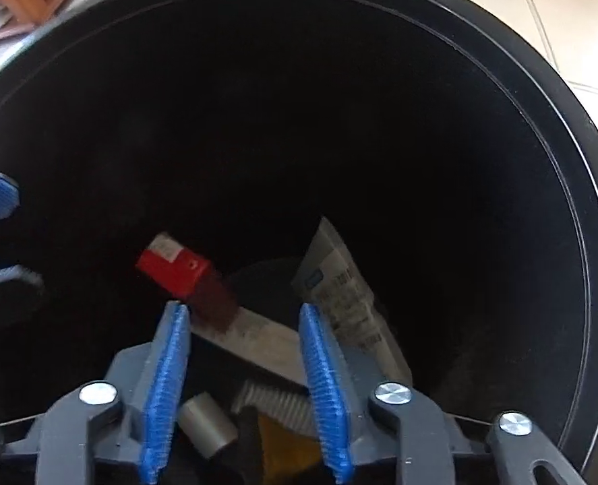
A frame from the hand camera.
Query: From where this photo was taken, how far away is the spot at pixel x=369, y=425?
Options: 1.4 cm | 4.3 cm | 7.6 cm | 2.4 cm
Result: 7.6 cm
Query: So is the spot at pixel x=37, y=185 further from the camera than 30 cm, would you say?
Options: No | Yes
Result: No
Query: Could you check if the spot at pixel x=139, y=403 is closer to the camera than 15 cm?
Options: No | Yes
Result: Yes
Query: What is the depth value of the spot at pixel x=161, y=410?
Options: 15.6 cm | 7.5 cm
Result: 7.5 cm
Query: So how far away from us is the spot at pixel x=326, y=421 in this picture?
Options: 8.2 cm | 4.7 cm | 14.5 cm | 2.7 cm
Result: 8.2 cm
Query: How much greater is the camera distance to the spot at pixel x=55, y=89 than to the spot at pixel x=111, y=477?
Options: 5.1 cm | 11.1 cm
Result: 11.1 cm
